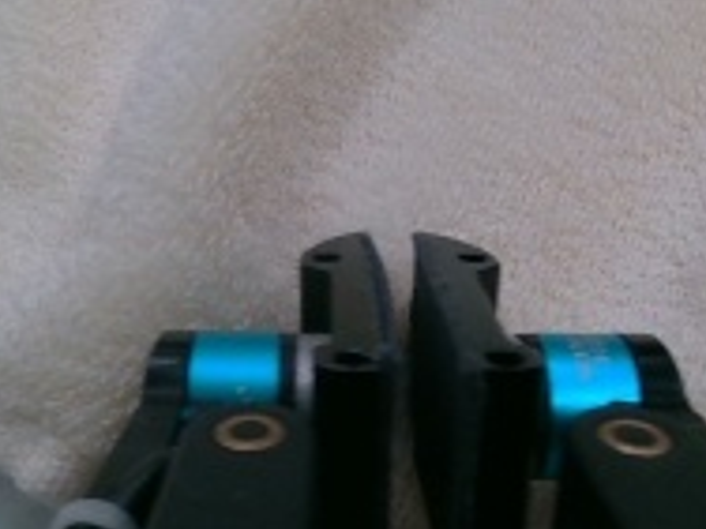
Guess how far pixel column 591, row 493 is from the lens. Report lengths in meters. 0.067
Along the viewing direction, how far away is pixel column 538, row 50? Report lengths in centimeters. 14.6
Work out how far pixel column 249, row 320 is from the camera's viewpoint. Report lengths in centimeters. 10.0
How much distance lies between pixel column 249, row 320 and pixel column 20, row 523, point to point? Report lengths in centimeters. 3.4
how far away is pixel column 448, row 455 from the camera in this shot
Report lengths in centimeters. 8.2
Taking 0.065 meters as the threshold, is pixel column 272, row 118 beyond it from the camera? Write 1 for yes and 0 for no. 1
